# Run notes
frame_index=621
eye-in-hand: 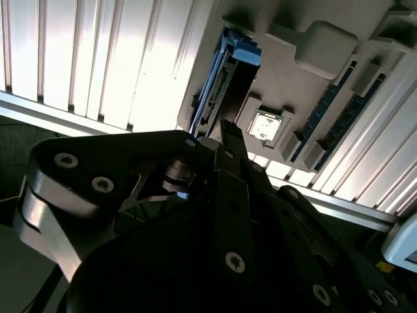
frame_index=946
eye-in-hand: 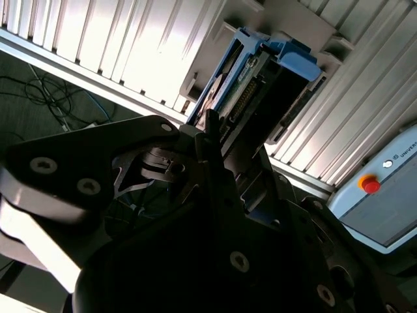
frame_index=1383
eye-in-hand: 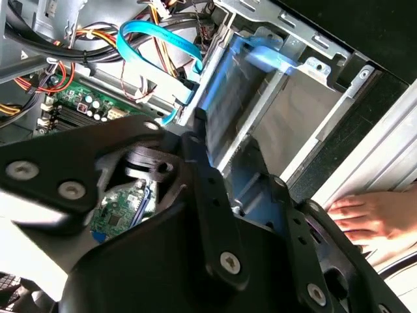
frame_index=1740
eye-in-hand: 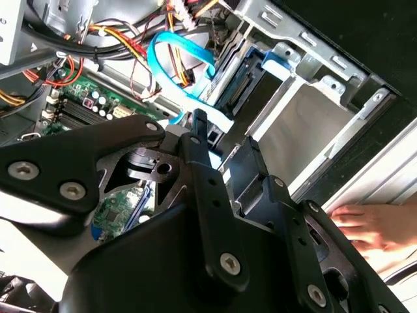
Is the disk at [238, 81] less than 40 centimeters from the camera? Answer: yes
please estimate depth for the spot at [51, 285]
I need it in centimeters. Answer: about 6.1 centimeters
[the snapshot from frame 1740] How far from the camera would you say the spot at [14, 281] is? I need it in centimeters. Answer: about 30.2 centimeters
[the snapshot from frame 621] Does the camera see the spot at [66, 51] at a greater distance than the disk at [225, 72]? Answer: yes
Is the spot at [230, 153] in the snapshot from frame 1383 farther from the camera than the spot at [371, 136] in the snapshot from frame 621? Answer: no
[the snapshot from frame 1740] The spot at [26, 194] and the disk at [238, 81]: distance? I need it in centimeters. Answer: about 13.1 centimeters
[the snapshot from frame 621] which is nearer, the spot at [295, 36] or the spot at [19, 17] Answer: the spot at [295, 36]
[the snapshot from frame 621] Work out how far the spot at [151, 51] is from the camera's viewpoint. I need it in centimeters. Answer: about 30.2 centimeters
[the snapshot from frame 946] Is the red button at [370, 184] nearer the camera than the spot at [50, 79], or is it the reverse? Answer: the red button at [370, 184]
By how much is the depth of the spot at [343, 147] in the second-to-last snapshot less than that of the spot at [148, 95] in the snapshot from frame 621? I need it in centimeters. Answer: 16.5 centimeters
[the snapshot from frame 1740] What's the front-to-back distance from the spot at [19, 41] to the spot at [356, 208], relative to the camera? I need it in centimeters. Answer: about 18.8 centimeters
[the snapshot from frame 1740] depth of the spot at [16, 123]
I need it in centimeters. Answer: about 31.1 centimeters
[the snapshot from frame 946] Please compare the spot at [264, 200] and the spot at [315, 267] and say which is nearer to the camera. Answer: the spot at [315, 267]
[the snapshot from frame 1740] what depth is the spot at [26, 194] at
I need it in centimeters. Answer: about 6.0 centimeters
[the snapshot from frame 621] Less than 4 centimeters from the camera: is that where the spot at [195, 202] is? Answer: no
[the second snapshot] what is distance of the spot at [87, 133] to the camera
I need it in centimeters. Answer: about 8.8 centimeters
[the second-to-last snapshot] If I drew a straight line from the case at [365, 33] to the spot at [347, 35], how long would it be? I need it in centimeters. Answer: about 0.9 centimeters
